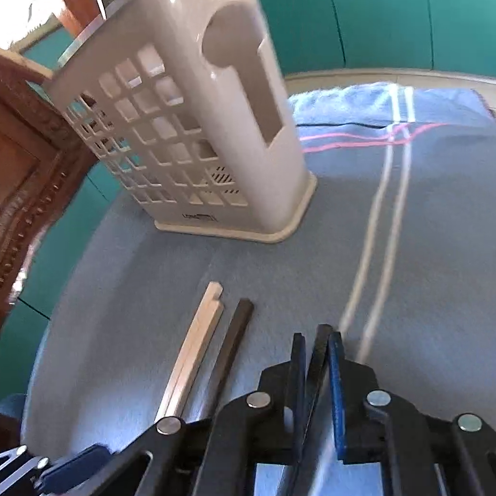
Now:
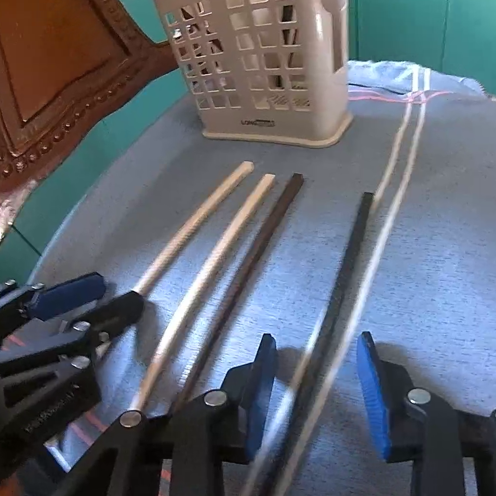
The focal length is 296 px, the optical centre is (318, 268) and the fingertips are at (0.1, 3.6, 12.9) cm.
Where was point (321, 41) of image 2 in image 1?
[231, 112]
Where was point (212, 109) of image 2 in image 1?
[150, 202]
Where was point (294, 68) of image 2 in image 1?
[208, 159]
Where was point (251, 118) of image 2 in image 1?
[191, 212]
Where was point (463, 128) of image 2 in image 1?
[462, 187]
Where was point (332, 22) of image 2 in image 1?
[241, 79]
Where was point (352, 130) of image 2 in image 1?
[316, 203]
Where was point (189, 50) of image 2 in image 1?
[99, 146]
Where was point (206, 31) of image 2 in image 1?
[104, 125]
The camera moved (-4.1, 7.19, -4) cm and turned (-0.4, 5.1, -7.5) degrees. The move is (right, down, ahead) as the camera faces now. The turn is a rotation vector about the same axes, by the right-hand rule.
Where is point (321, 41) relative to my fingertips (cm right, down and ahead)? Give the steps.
Same point in image 1: (231, 112)
Lens distortion: too large to triangulate
Depth by eye ≈ 14.7 cm
Right of the camera ≈ 0.2 cm
Down from the camera ≈ -14.4 cm
From the fingertips = (right, down, depth) - fingertips = (0.2, -14.4, 14.7) - (0.1, 3.6, 12.9) = (0.1, -18.0, 1.8) cm
Is that point where the fingertips would close? no
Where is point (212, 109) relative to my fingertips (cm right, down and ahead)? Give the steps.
Same point in image 1: (150, 202)
Lens distortion: large, but it mostly cancels out here
With the camera's turn undone = (150, 202) rotated by (0.4, -5.1, 7.5) degrees = (124, 172)
Shift in x = 124 - 212 = -88 px
Pixels from centre = 124 - 318 = -194 px
Depth = (focal length * move right - pixels from centre * move ahead) / shift = (296 * (-4.1) - (-194) * (-4)) / (-88) = (-1213.6 - 776) / (-88) = -1989.6 / (-88) = 22.6 cm
Right of the camera ≈ -9.6 cm
Down from the camera ≈ -14.4 cm
From the fingertips = (right, down, depth) - fingertips = (-9.6, -14.4, 22.6) - (0.1, 3.6, 12.9) = (-9.7, -18.0, 9.7) cm
Is that point where the fingertips would close? no
